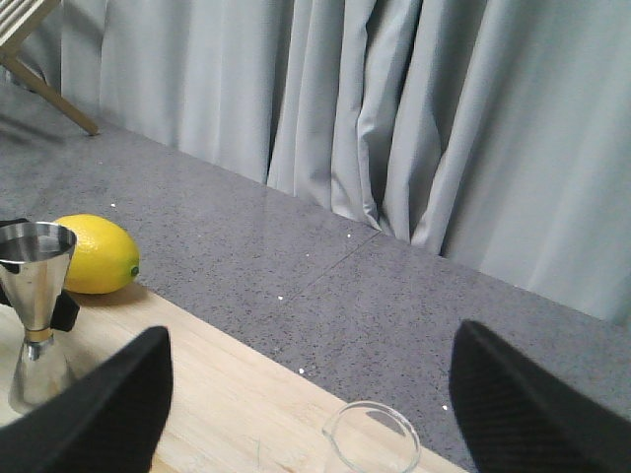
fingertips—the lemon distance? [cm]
31.8 centimetres away.
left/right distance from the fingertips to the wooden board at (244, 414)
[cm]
Probably 4.9 centimetres left.
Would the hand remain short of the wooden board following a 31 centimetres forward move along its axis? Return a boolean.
false
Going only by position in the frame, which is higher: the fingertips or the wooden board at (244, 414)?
The fingertips are higher in the frame.
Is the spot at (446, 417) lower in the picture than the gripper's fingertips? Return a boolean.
True.
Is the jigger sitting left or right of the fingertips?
Should be left.
